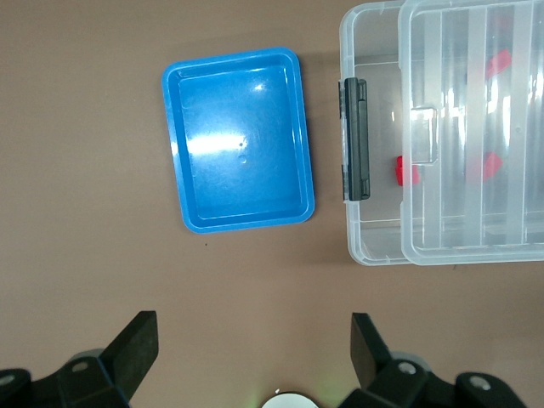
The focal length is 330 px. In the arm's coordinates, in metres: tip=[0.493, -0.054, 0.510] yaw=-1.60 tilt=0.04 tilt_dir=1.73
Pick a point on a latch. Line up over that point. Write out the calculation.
Latch: at (354, 139)
Going straight down, the gripper lands at: (280, 214)
Error right in the image ≈ 0.115 m
Error up in the image ≈ 0.127 m
Image right, in the arm's axes = (cos(yaw), sin(yaw)) = (cos(-1.60), sin(-1.60)) = (-0.029, -1.000)
Image up, in the arm's axes = (-sin(yaw), cos(yaw)) = (1.000, -0.029)
Move = error right × image right + error up × image up = 0.115 × (-0.029, -1.000) + 0.127 × (1.000, -0.029) = (0.124, -0.119) m
Goal = tip + move = (0.493, -0.054) + (0.124, -0.119) = (0.617, -0.173) m
Length of the move = √(0.124² + (-0.119)²) = 0.172 m
Lined up to begin with (within 0.02 m)? 0.172 ≥ 0.02, so no
